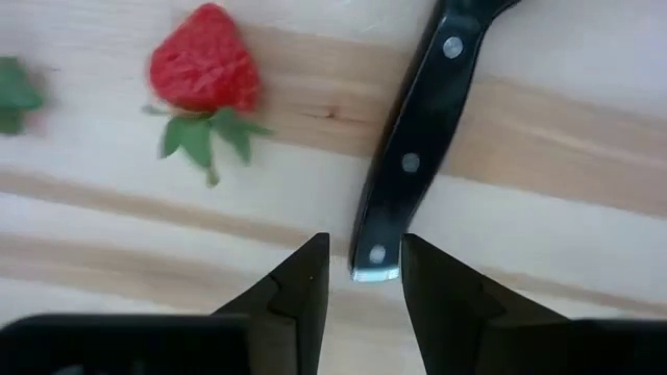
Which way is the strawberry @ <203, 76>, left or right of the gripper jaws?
Left.
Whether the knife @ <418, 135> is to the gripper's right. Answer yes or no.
Yes.
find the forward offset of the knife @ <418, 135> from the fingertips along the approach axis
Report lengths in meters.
Approx. 0.015 meters.
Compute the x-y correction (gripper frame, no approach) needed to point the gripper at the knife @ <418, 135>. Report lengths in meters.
Right: 0.017 meters and up: 0.033 meters.
